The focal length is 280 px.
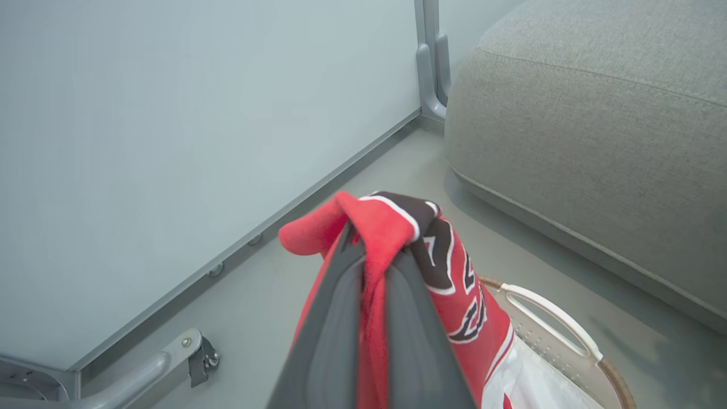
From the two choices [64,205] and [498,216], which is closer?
[64,205]

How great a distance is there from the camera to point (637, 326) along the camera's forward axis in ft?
1.30

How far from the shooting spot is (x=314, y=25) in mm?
476

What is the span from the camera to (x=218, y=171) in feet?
1.57

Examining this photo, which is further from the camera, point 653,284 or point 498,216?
point 498,216

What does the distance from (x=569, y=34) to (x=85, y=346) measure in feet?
2.91

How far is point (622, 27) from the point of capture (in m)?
0.30

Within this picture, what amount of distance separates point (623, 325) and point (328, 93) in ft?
2.10

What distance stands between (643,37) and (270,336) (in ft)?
2.25

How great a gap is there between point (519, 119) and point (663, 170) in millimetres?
158

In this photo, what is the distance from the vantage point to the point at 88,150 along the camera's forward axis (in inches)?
13.66

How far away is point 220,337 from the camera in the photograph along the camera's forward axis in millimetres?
522

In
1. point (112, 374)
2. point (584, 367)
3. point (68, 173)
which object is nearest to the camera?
point (584, 367)

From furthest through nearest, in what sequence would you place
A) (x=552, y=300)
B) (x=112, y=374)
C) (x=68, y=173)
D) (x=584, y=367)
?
(x=112, y=374) → (x=552, y=300) → (x=68, y=173) → (x=584, y=367)

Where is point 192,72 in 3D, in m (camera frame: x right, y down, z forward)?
(-0.248, -0.177, 0.389)

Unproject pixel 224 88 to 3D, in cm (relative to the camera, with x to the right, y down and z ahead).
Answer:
(-22.0, -16.7, 42.8)

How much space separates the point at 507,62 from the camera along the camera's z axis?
36.3 cm

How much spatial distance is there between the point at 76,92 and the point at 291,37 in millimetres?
305

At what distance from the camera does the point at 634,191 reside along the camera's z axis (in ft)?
0.98

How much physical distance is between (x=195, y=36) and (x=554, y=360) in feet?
2.07

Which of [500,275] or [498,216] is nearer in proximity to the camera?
[500,275]

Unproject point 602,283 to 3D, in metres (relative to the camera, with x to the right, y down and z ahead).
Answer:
(0.401, 0.150, 0.447)

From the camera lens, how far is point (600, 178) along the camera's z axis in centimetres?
32.0
